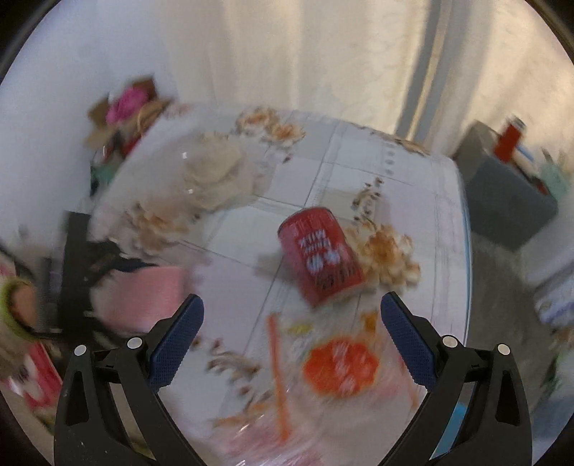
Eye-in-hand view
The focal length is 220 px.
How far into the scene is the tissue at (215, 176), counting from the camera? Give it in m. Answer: 0.293 m
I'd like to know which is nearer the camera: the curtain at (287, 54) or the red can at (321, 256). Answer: the red can
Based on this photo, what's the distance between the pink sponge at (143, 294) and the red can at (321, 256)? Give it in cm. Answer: 18.9 cm
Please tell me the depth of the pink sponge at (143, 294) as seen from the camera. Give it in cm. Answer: 19.3 cm
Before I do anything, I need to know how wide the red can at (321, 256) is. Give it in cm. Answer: 5.2 cm
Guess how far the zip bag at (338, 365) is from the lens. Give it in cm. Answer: 17.9 cm
